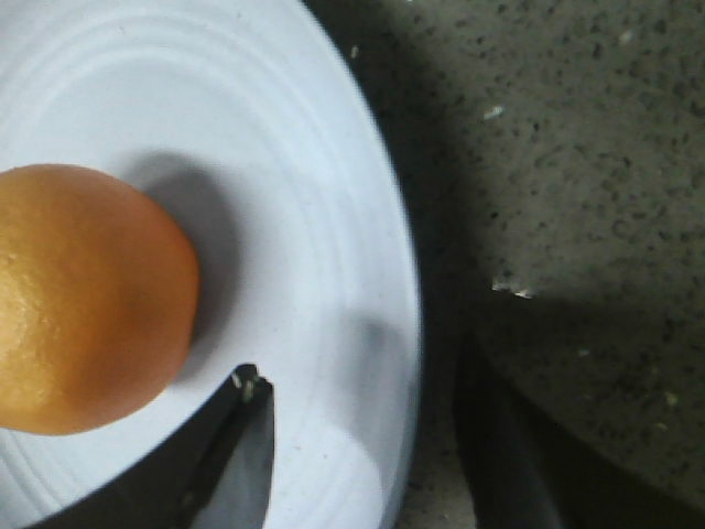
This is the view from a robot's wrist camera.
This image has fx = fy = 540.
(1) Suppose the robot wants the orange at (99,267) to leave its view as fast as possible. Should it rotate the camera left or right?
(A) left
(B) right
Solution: (B)
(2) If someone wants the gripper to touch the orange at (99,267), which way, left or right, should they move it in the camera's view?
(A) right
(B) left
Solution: (B)
